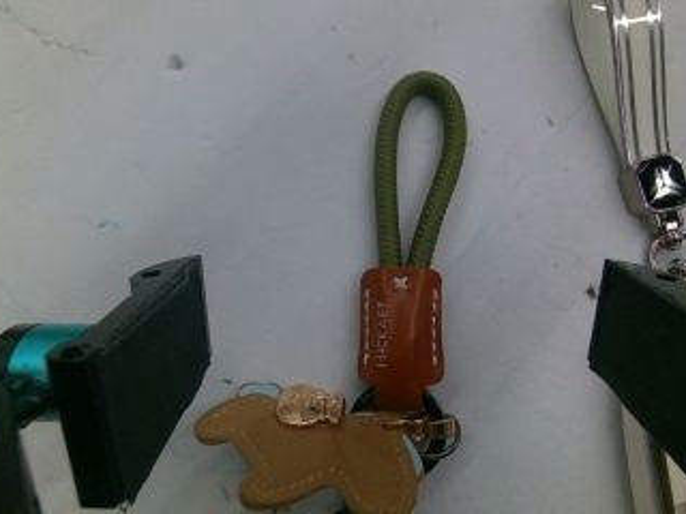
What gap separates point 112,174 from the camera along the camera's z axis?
14.9 cm

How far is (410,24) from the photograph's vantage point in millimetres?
160

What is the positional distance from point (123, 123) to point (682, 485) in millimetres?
189

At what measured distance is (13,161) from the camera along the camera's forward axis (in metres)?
0.150

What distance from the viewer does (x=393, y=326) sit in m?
0.127

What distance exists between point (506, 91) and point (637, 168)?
48mm

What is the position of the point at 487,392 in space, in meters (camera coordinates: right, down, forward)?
(0.043, 0.041, 0.138)

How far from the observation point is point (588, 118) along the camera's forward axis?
0.506 feet

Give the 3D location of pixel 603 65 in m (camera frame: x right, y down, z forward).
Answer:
(0.085, -0.062, 0.148)

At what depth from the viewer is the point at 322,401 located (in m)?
0.127

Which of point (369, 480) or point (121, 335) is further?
point (369, 480)

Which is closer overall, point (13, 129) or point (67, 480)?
point (67, 480)

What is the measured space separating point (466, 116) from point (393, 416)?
0.323 feet

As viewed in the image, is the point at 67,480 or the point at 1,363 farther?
the point at 67,480

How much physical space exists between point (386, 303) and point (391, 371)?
1.9cm

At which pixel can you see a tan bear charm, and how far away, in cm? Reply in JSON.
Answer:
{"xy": [314, 455], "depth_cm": 11.5}

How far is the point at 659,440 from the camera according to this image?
0.079m

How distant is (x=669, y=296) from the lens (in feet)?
0.252
